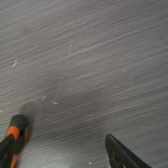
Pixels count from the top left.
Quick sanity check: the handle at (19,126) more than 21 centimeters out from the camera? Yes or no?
no
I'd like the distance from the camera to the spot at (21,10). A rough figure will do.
15 centimeters
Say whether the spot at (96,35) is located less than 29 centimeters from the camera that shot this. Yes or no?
yes
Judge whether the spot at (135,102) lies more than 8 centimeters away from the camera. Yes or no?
yes
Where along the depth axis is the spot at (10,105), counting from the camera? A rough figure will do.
12 centimeters
